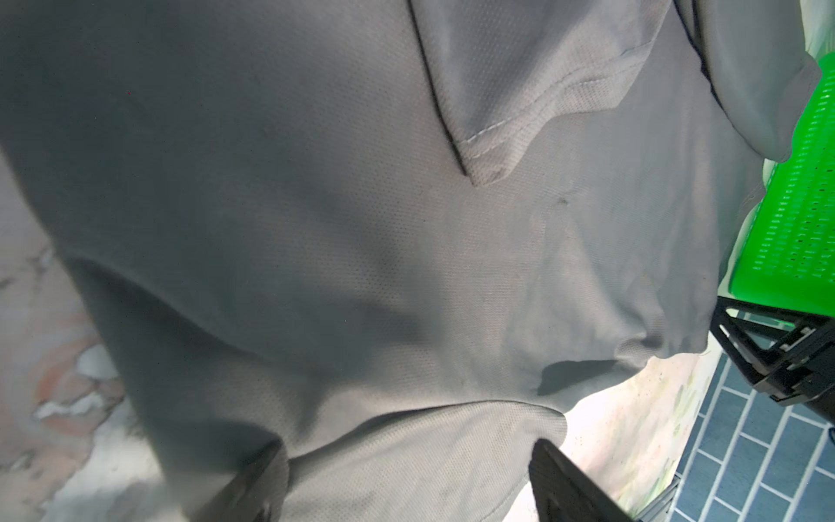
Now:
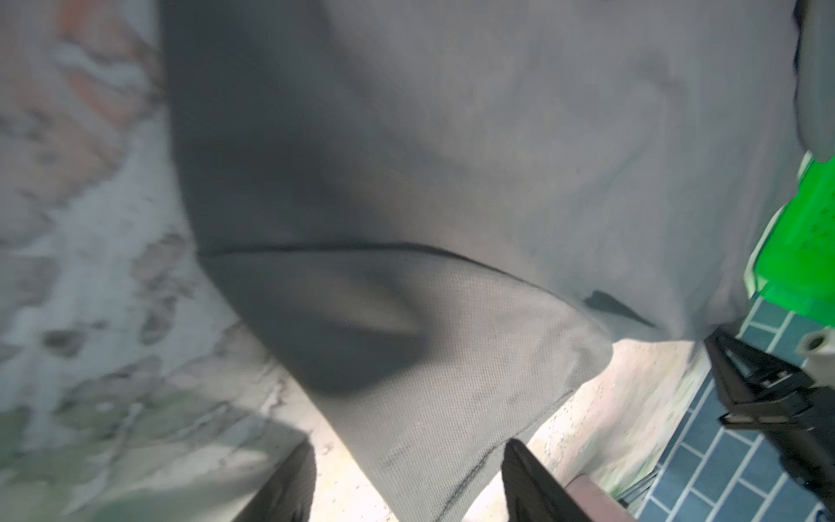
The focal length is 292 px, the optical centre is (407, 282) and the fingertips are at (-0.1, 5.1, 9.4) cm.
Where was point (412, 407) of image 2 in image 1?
out of view
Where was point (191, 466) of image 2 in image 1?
out of view
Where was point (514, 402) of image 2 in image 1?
[484, 486]
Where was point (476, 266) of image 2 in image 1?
[414, 414]
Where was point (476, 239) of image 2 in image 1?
[409, 396]
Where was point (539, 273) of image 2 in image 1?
[477, 389]
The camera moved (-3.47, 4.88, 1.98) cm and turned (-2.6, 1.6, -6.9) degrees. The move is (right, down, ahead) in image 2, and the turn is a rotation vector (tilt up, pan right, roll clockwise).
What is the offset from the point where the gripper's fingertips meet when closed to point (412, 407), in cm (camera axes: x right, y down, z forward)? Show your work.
Same point in image 1: out of view, so can't triangulate
Depth by eye ≈ 10.5 cm
Right of the camera ≈ 0.2 cm
Down from the camera ≈ 4.2 cm
Offset = (right, down, depth) - fingertips = (0.2, 4.2, 10.5) - (-0.1, 5.1, 9.4) = (0.3, -0.9, 1.1) cm
Between the fingers? maybe
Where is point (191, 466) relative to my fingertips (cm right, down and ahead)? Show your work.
Same point in image 1: out of view, so can't triangulate
Depth by eye ≈ 7.6 cm
Right of the camera ≈ -5.6 cm
Down from the camera ≈ 4.5 cm
Offset = (right, down, depth) - fingertips = (-5.6, 4.5, 7.6) - (-0.1, 5.1, 9.4) = (-5.5, -0.6, -1.8) cm
Between the fingers? no
